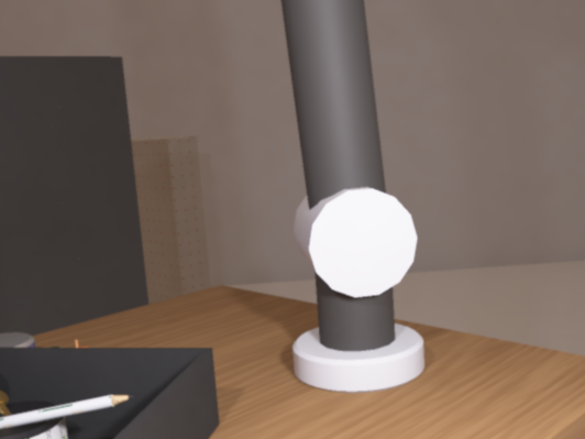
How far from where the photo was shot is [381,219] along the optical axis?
0.710m

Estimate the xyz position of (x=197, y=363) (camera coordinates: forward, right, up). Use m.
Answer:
(0.625, -0.083, -0.125)

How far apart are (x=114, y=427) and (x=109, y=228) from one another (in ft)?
2.466

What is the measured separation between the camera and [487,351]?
81.7 centimetres

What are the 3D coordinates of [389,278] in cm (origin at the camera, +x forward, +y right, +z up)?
(72.0, 9.8, -6.0)

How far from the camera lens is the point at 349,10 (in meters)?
0.700

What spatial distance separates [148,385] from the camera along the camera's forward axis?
26.73 inches

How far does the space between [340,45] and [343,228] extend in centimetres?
17.7

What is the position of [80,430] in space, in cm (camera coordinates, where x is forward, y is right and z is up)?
(67.6, -19.9, -19.9)

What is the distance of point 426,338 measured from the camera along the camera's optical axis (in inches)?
34.63

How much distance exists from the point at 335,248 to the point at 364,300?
0.070 metres

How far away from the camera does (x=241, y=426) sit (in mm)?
667

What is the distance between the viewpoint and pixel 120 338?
0.976 m

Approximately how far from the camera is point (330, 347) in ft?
2.489

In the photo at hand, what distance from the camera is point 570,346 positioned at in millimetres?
2689

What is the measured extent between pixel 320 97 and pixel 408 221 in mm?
150
